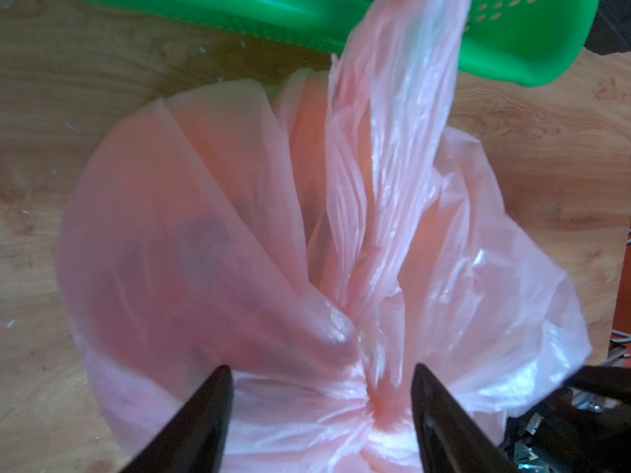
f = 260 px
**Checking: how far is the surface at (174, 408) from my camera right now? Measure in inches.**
Approx. 4.2 in.

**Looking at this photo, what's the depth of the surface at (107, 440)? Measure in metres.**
Approx. 0.188 m.

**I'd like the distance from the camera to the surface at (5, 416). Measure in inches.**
Approx. 6.5 in.

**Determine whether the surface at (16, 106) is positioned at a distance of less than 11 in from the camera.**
Yep.

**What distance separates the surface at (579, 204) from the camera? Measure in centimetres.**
Approx. 37.7 cm.

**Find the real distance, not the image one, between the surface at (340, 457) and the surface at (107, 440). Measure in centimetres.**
Approx. 18.3 cm.

